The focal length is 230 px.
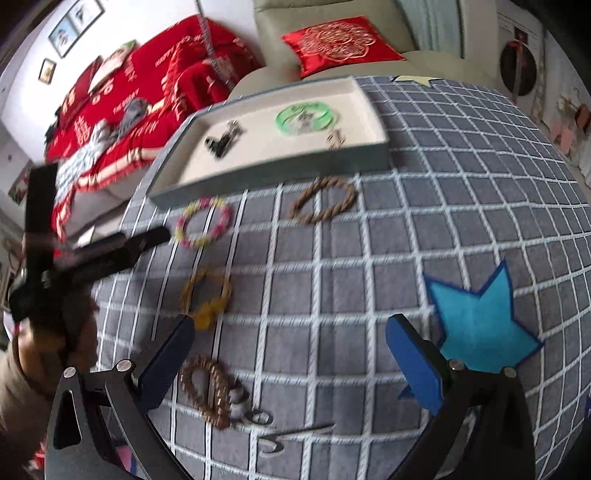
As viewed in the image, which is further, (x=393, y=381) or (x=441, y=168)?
(x=441, y=168)

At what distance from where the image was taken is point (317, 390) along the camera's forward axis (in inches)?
5.18

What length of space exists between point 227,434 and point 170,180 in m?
0.324

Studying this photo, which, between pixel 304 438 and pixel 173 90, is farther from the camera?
pixel 173 90

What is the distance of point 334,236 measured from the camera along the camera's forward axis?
0.184 meters

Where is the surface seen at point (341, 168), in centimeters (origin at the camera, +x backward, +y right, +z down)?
(-20.5, 5.0, -8.1)

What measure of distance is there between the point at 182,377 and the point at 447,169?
320mm

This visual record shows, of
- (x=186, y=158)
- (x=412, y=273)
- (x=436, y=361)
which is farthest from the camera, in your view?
(x=186, y=158)

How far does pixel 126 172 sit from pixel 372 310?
1.361 m

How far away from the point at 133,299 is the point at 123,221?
0.162 m

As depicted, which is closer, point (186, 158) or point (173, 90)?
point (186, 158)

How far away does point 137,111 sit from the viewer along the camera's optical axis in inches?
40.32

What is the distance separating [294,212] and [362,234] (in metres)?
0.064

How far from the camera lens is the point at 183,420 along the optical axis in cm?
13.9

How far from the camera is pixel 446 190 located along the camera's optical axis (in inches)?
6.80

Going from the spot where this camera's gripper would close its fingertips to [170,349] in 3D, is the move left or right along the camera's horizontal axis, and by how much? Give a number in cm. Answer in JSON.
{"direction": "left", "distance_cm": 5.1}

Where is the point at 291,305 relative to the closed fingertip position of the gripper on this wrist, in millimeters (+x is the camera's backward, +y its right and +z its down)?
(-37, 1, 3)

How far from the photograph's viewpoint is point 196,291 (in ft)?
0.645

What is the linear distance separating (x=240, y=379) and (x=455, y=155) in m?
0.306

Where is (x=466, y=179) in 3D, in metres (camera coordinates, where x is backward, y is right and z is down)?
(-0.171, 0.180, -0.074)

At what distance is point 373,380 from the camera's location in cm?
12.4

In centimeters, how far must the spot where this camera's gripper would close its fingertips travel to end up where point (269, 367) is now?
5.2

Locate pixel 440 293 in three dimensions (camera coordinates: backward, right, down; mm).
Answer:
(-137, 110, 30)

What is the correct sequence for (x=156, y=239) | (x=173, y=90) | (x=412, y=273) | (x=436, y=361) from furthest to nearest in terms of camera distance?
(x=173, y=90), (x=156, y=239), (x=412, y=273), (x=436, y=361)

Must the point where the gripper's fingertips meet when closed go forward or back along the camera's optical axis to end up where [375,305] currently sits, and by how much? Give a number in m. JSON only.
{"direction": "forward", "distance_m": 0.019}

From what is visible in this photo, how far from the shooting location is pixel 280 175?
21.9cm

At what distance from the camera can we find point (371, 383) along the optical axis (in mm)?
124
